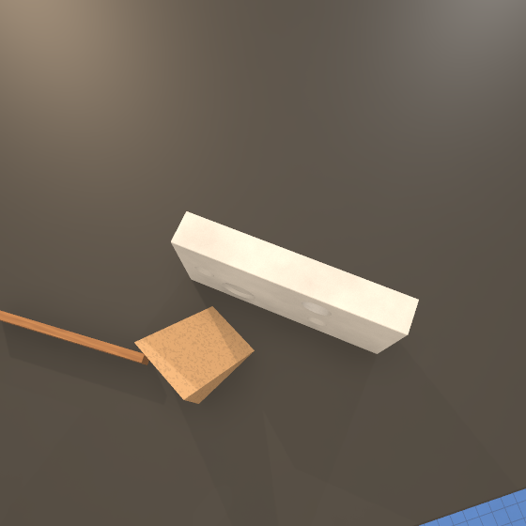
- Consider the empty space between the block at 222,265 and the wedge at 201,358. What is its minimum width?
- 1.7 cm
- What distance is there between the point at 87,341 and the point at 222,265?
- 15.9 cm
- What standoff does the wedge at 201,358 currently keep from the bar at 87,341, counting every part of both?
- 0.7 cm
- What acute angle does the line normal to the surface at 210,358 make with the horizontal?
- 41 degrees
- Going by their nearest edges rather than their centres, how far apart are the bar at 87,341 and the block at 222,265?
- 8.6 cm
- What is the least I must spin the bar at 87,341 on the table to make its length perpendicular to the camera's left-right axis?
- 72 degrees
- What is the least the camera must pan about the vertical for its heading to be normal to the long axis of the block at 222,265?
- 22 degrees
